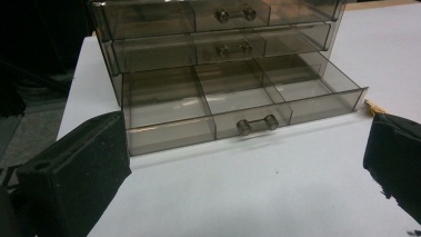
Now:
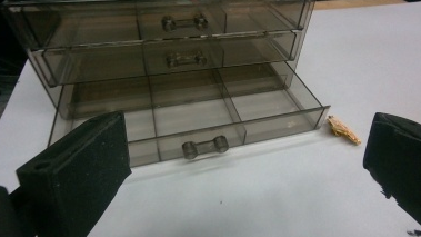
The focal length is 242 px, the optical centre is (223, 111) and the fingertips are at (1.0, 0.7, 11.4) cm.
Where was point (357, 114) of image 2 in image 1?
[391, 98]
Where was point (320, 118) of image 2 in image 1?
[358, 101]
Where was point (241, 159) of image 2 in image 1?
[289, 137]
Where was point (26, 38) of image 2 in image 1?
[102, 29]
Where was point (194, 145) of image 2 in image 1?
[248, 122]
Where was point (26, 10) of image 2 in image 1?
[105, 5]
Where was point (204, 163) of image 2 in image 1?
[256, 140]
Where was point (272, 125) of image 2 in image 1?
[315, 106]
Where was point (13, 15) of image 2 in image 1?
[95, 9]
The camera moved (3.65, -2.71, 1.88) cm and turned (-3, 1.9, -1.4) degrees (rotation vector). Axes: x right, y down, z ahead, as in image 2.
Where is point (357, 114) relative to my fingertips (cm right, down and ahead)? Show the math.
Same point in image 1: (391, 98)
Lens distortion: small
With the camera's turn undone = (391, 98) rotated by (3, -1.9, 1.4) degrees = (380, 90)
Disparity in y = 90 - 114 = -24 px
Pixels from centre = 90 - 111 = -21 px
Depth = (focal length · move down - pixels from centre · move ahead) / disparity = (242 · (-2.71) - (-21) · 1.88) / (-24) = (-655.82 - (-39.48)) / (-24) = -616.34 / (-24) = 25.7 cm
Right of the camera ≈ 14.4 cm
Down from the camera ≈ 0.3 cm
Offset = (right, down, depth) - fingertips = (14.4, 0.3, 25.7) - (1.0, 0.7, 11.4) = (13.4, -0.4, 14.3) cm
Would the fingertips close on that exact spot? no
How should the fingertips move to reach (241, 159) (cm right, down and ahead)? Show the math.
Same point in image 1: (289, 137)
Lens distortion: small
With the camera's turn undone = (289, 137) rotated by (3, -1.9, 1.4) degrees = (280, 126)
Disparity in x = 280 - 241 = 39 px
Pixels from centre = 280 - 223 = 57 px
Depth = (focal length · move right - pixels from centre · move ahead) / disparity = (242 · 3.65 - 57 · 1.88) / 39 = (883.3 - 107.16) / 39 = 776.14 / 39 = 19.9 cm
Right of the camera = (x - centre x) · depth / focal length = (241 - 223) · 19.9 / 242 = 1.5 cm
Down from the camera = (y - centre y) · depth / focal length = (159 - 111) · 19.9 / 242 = 3.9 cm
Offset = (right, down, depth) - fingertips = (1.5, 3.9, 19.9) - (1.0, 0.7, 11.4) = (0.5, 3.2, 8.5) cm
Would the fingertips close on that exact spot? no
